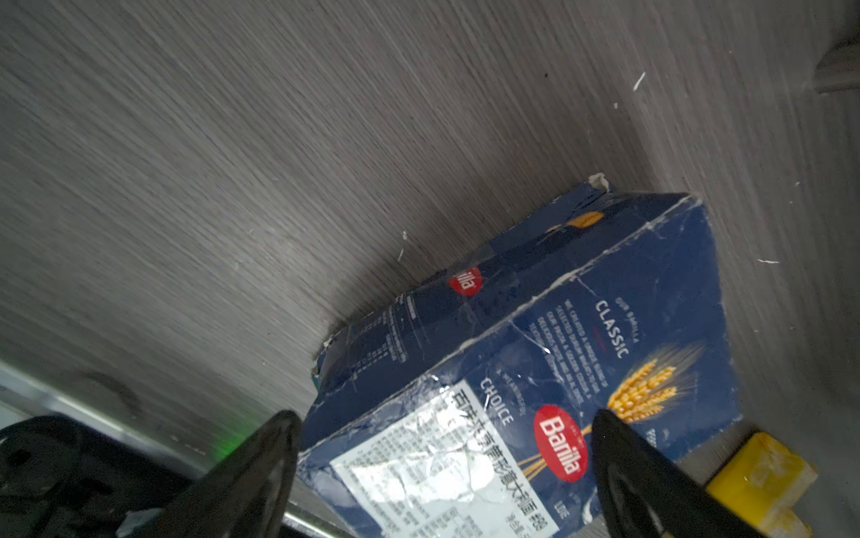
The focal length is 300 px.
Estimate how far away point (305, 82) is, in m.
0.139
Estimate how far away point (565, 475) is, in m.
0.142
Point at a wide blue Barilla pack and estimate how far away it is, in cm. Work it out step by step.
Pixel: (535, 349)
Edge pixels: (332, 509), (719, 272)
Size in pixels = sqrt((719 - 332)^2 + (509 - 272)^2) = 454 px
Actual size ≈ 18.9 cm
Distance from the camera = focal length * actual size / size in pixels = 300 * 18.9 / 454 = 12.5 cm
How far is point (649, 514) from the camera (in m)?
0.063
